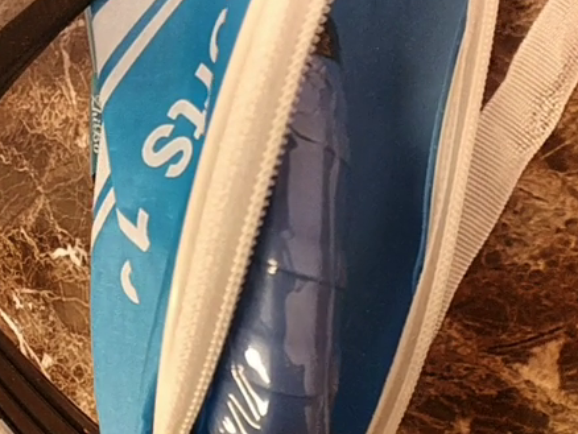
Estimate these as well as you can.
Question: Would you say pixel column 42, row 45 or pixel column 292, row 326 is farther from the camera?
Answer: pixel column 42, row 45

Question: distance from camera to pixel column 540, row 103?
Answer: 10 cm

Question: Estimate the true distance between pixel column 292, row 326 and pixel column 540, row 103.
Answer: 9 cm

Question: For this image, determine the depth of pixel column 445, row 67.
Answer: 11 cm

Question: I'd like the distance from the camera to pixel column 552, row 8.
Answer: 10 cm

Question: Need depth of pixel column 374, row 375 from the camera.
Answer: 12 cm

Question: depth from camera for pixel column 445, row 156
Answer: 11 cm

